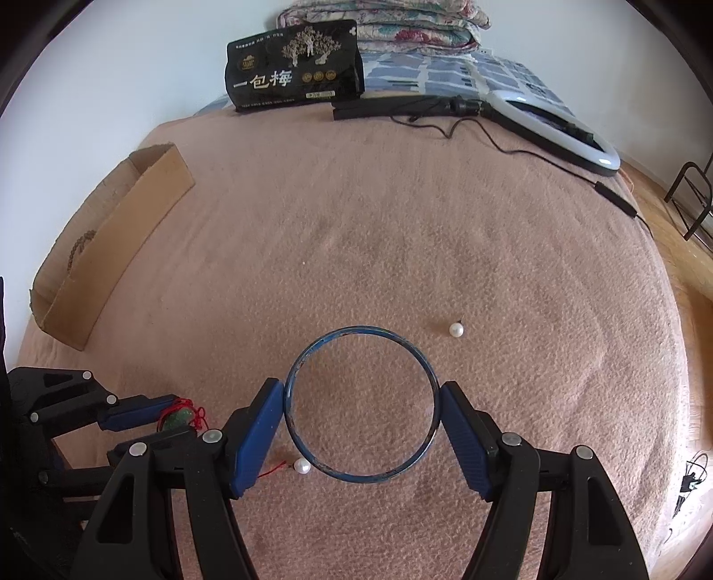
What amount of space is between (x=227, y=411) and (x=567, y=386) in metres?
0.21

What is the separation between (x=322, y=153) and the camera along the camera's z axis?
264mm

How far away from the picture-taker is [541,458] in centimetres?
6.2

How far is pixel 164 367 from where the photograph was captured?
16.3cm

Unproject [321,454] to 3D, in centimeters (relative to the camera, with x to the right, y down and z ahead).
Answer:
(-2.0, 7.8, 13.3)

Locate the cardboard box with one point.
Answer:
(111, 241)

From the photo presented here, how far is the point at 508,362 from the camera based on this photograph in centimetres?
14.5

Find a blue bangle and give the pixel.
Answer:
(360, 405)

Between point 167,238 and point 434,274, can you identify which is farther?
point 167,238

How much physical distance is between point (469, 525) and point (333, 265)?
186 mm

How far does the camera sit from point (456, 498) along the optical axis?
11.5cm

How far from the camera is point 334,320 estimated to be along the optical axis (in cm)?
16.8

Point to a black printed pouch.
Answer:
[296,67]

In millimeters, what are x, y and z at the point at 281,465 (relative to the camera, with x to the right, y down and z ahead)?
(-43, 86, 131)

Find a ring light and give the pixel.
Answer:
(556, 120)

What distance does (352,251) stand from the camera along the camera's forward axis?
194 mm

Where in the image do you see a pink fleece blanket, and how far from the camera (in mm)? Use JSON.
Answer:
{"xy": [401, 222], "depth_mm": 202}

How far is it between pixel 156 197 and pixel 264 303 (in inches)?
8.21

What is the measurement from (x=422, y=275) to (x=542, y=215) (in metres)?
0.14

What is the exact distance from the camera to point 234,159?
0.935 feet

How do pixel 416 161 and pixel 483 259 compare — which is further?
pixel 416 161

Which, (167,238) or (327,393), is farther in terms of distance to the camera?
(167,238)
